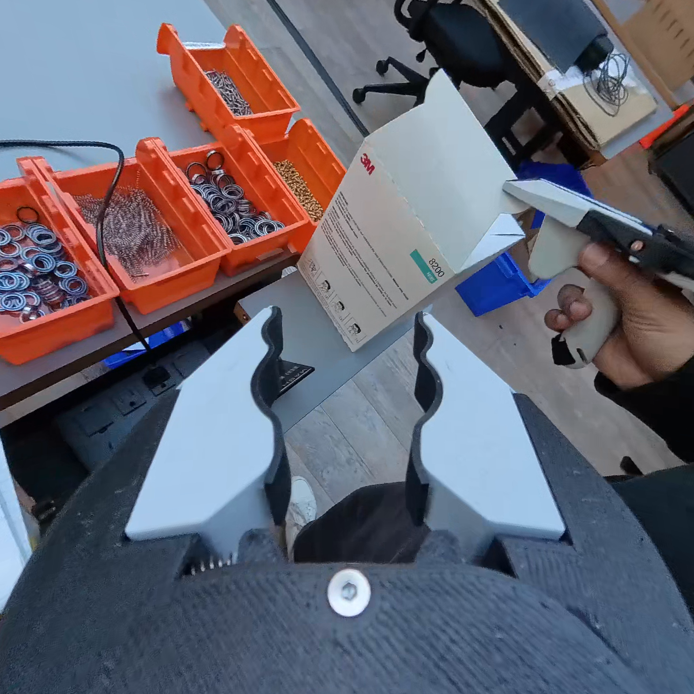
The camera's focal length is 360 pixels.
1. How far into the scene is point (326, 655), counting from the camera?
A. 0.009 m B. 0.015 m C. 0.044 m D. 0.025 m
C
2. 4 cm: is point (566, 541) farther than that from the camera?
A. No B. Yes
B
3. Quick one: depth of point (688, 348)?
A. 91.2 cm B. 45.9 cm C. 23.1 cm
C
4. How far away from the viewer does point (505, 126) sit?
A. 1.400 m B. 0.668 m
A
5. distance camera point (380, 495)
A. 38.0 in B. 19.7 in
B
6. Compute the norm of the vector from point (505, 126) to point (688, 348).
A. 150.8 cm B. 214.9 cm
A
